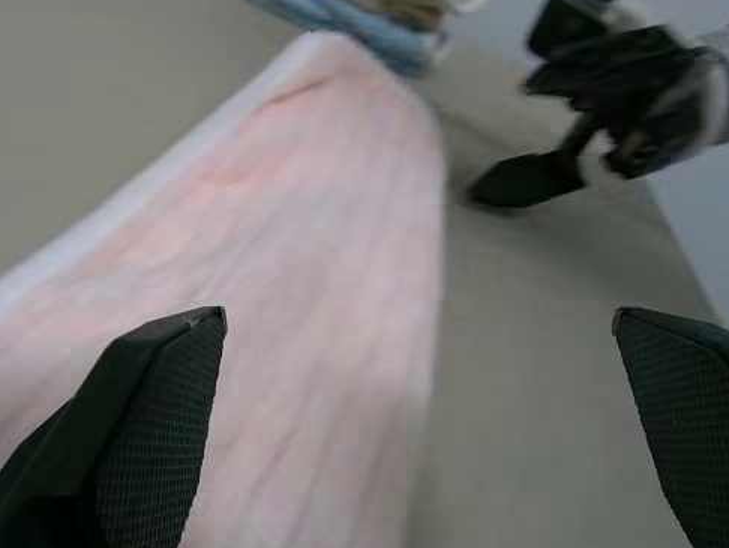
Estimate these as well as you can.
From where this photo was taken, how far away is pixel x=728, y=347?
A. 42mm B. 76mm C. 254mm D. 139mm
B. 76mm
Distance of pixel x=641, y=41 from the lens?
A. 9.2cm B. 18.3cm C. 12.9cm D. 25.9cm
D. 25.9cm
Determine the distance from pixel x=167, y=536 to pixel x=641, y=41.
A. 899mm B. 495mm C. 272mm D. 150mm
C. 272mm
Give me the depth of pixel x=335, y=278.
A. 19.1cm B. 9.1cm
A. 19.1cm
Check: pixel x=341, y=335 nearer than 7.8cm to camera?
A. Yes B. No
B. No
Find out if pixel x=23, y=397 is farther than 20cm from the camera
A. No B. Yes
A. No
